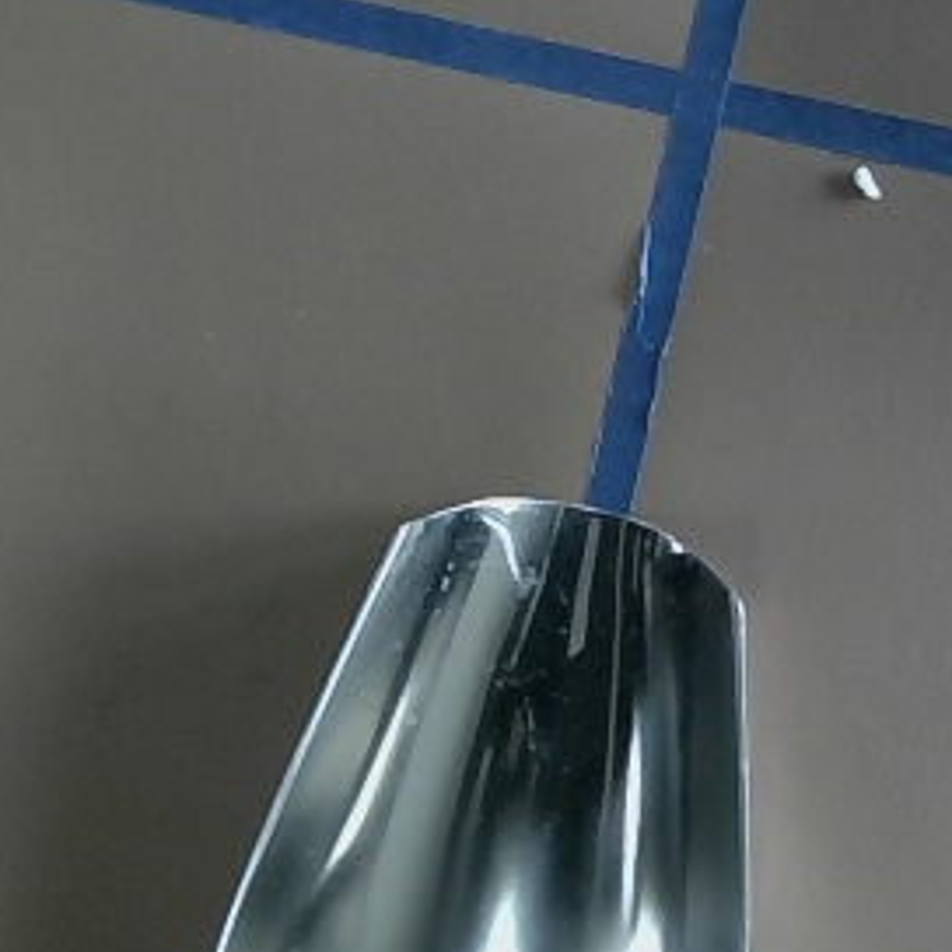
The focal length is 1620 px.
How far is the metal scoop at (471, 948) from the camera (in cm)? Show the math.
Physical size ≈ 9.9 cm
Opposite edges: (218, 948), (743, 948)
Size in the image = 743 - 218 = 525 px
Distance = focal length · physical size / size in the image = 1620 · 9.9 / 525 = 30.5 cm
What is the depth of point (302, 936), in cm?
30.6
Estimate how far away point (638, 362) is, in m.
0.341
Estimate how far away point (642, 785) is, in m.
0.320
